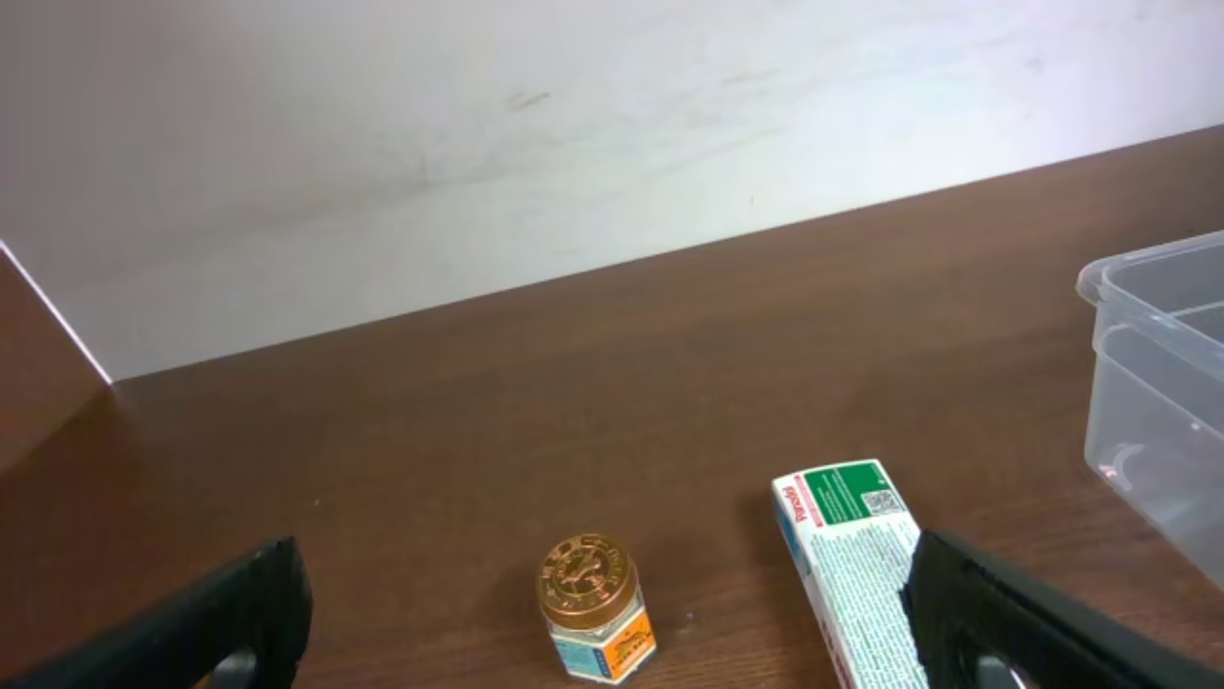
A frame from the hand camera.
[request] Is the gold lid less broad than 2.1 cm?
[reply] No
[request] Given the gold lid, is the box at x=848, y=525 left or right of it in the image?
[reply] Right
